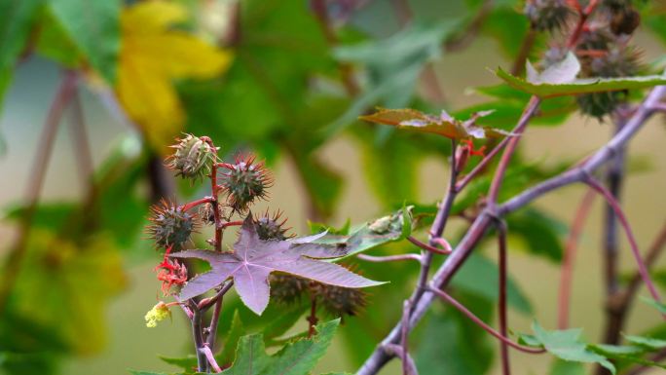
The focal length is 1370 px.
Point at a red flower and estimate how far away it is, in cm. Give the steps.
Pixel: (170, 273)
Edges: (167, 293), (168, 246)
Size in the image = √((168 − 167)² + (293 − 246)²) = 47 px
True size ≈ 2.1 cm
Distance from the camera = focal length × true size ÷ size in the image = 1370 × 2.1 ÷ 47 = 61.2 cm
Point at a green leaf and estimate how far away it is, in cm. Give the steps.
Pixel: (435, 124)
Edges: (361, 116), (507, 133)
Size in the image = √((507 − 361)² + (133 − 116)²) = 147 px
True size ≈ 7.4 cm
Distance from the camera = focal length × true size ÷ size in the image = 1370 × 7.4 ÷ 147 = 69.0 cm
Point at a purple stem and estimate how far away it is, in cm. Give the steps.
Pixel: (629, 236)
Edges: (590, 177), (665, 318)
Size in the image = √((665 − 590)² + (318 − 177)²) = 160 px
True size ≈ 9.1 cm
Distance from the camera = focal length × true size ÷ size in the image = 1370 × 9.1 ÷ 160 = 77.9 cm
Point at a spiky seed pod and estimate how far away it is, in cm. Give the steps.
Pixel: (245, 183)
Edges: (234, 209), (253, 157)
Size in the image = √((253 − 234)² + (209 − 157)²) = 55 px
True size ≈ 2.6 cm
Distance from the camera = focal length × true size ÷ size in the image = 1370 × 2.6 ÷ 55 = 64.8 cm
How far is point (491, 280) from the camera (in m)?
1.07
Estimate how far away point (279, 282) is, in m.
0.71
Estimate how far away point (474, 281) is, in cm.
106.4
